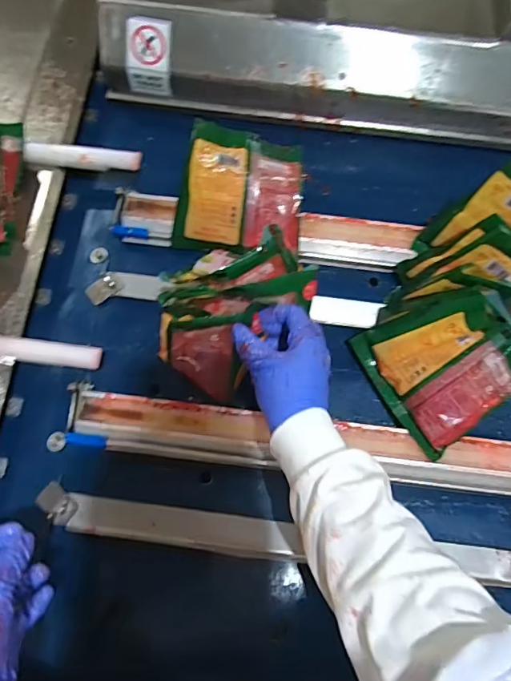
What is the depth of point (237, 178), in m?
0.519
